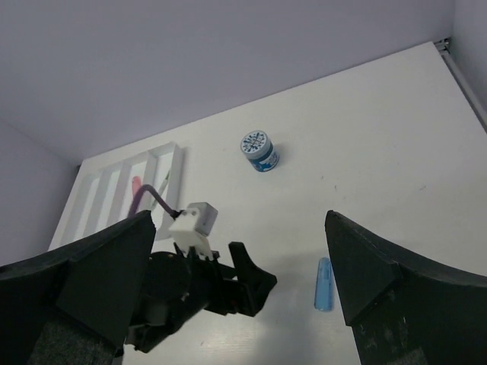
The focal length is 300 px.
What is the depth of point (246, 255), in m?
0.388
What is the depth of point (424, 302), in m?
0.065
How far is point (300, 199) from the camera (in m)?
0.598
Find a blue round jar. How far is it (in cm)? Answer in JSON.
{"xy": [256, 146], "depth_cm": 62.9}
